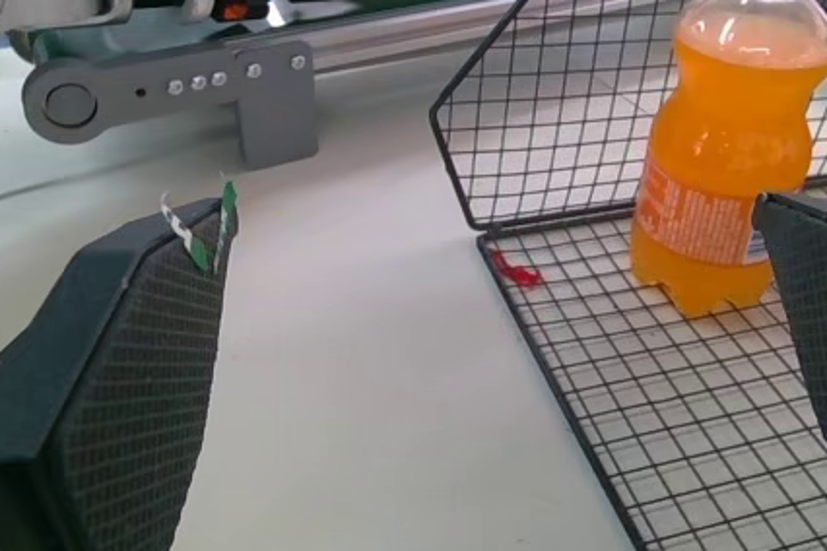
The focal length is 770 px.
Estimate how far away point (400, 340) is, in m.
0.331
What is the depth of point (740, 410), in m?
0.299
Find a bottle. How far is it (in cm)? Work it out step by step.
Location: (754, 41)
Edges: (672, 96), (808, 131)
Size in pixels = sqrt((808 - 672)**2 + (131 - 96)**2) = 140 px
Real size ~ 5.3 cm
Distance = focal length * real size / size in pixels = 770 * 5.3 / 140 = 29.1 cm
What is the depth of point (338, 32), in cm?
42.7
